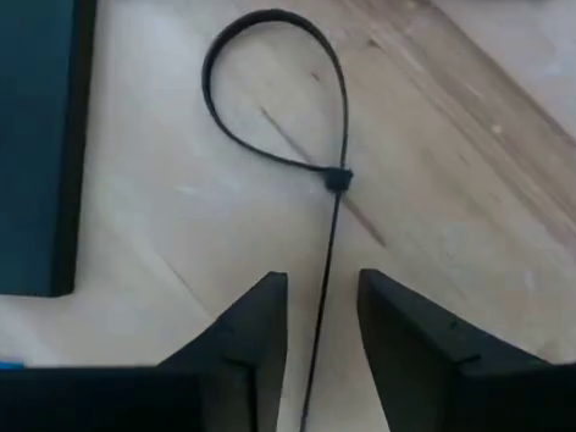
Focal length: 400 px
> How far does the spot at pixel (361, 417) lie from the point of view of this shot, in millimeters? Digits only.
95
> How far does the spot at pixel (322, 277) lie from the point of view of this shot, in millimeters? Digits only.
97
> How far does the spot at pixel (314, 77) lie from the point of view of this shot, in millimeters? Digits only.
100
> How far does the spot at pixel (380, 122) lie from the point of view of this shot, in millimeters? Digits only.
98
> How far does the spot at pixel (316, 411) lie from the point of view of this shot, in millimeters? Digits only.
95
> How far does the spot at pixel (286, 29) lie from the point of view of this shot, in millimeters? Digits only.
101
